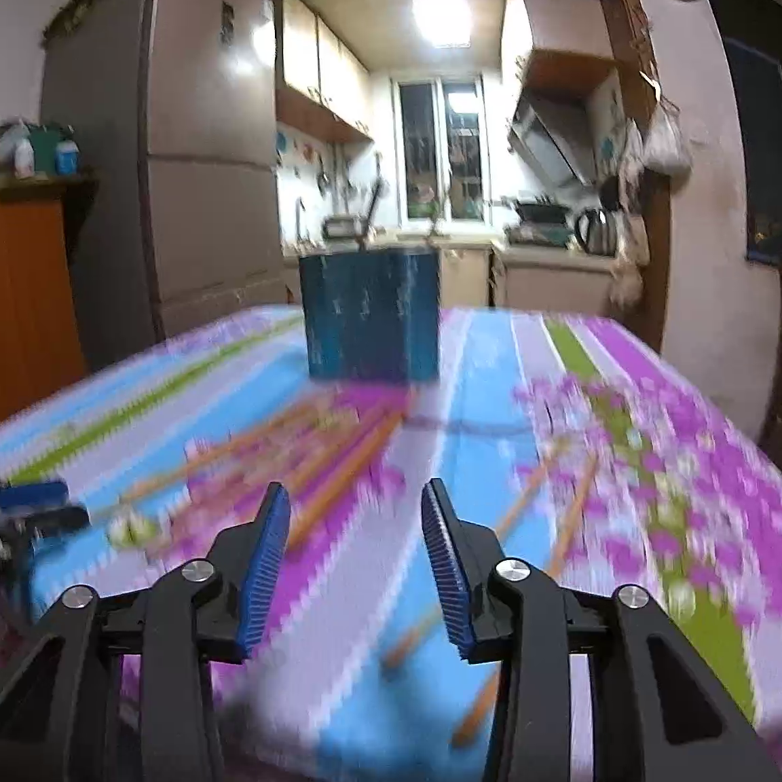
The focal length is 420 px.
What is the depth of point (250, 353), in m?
0.576
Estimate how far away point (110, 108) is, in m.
0.757
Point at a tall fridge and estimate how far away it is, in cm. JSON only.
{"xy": [163, 76], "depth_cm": 72.1}
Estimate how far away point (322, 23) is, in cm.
188.5
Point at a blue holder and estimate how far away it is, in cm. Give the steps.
Location: (371, 306)
Edge pixels: (305, 319), (438, 313)
Apparent size = sqrt((438 - 305)^2 + (319 - 313)^2) = 133 px
Actual size ≈ 14.0 cm
Distance = focal length * actual size / apparent size = 420 * 14.0 / 133 = 44.2 cm
